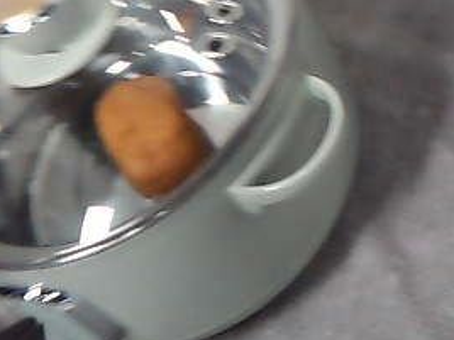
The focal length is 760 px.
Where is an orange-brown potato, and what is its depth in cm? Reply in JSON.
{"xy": [156, 146], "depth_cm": 42.7}
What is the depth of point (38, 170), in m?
0.469
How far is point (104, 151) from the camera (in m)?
0.496
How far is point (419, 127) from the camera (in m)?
0.492
